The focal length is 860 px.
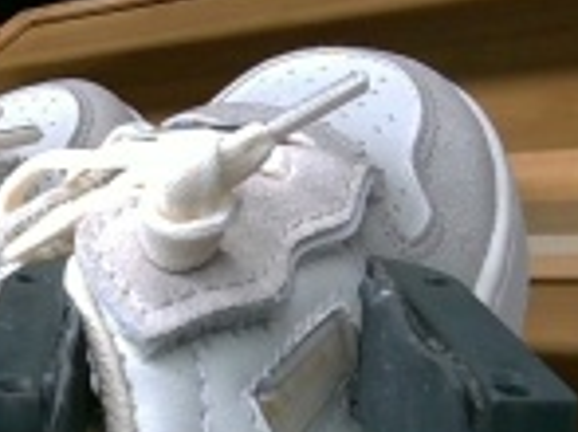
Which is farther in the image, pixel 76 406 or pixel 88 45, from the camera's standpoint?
pixel 88 45

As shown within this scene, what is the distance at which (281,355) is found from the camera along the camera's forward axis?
94 mm

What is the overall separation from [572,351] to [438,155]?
0.984 feet

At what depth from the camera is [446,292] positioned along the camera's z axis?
0.10m

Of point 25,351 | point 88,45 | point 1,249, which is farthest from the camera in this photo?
point 88,45

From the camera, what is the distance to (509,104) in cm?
25.0

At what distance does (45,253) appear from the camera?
0.11 meters

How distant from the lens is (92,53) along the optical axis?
0.40 metres

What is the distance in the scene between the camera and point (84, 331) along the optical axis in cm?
8.8

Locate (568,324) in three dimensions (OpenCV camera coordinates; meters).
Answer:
(0.131, 0.053, 0.433)

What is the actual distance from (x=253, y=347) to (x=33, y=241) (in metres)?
0.03

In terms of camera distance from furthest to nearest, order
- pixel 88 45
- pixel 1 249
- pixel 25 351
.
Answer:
pixel 88 45 > pixel 1 249 > pixel 25 351

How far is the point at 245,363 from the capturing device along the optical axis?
9.1 centimetres

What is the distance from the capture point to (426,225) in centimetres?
13.0

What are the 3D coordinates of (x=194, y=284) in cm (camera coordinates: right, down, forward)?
(-1.0, 0.7, 9.1)

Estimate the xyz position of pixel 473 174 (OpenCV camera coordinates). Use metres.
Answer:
(0.029, -0.006, 0.145)

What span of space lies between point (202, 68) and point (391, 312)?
0.853 feet

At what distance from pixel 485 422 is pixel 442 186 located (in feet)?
0.23

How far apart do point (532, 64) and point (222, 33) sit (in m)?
0.14

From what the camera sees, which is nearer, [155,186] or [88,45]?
[155,186]

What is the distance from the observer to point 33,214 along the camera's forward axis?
109 mm
